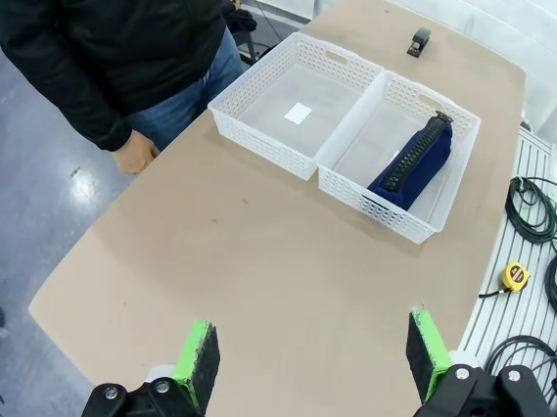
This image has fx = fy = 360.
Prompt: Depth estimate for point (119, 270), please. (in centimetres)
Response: 50.8 cm

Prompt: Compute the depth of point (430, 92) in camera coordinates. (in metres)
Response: 0.612 m

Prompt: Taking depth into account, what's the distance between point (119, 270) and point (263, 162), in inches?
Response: 11.8 in

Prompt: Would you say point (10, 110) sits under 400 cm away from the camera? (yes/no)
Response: yes

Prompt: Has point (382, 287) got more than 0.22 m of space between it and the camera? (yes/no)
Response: yes

